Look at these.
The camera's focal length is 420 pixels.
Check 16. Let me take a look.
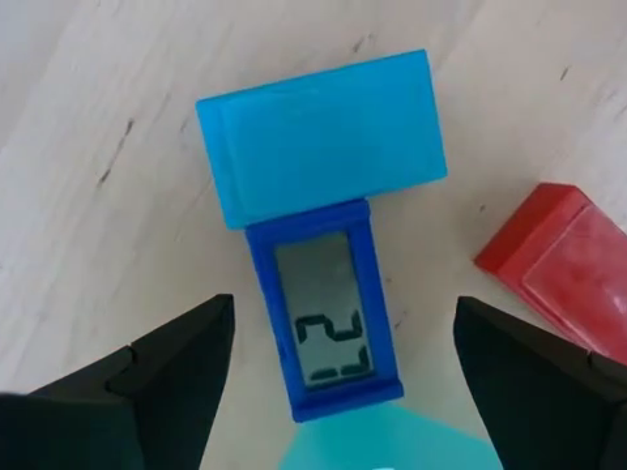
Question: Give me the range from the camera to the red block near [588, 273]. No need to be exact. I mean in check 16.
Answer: about 5 in

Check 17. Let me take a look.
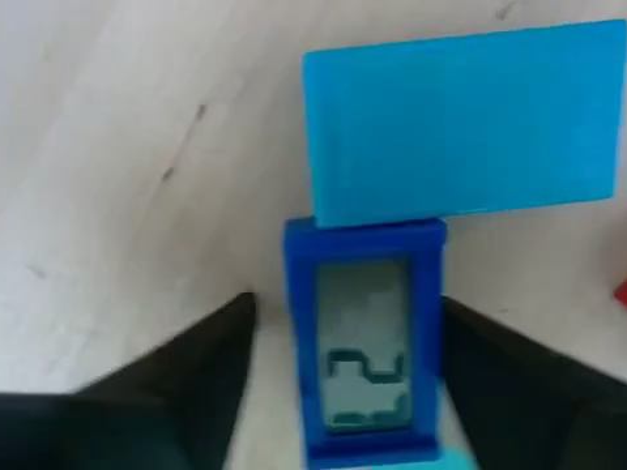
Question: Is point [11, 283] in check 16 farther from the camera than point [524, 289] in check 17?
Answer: yes

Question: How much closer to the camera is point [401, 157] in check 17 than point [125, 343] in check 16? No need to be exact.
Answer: 3 in

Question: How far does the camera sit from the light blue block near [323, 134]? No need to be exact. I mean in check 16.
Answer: about 4 in

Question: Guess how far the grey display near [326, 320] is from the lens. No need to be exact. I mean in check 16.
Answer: about 5 in

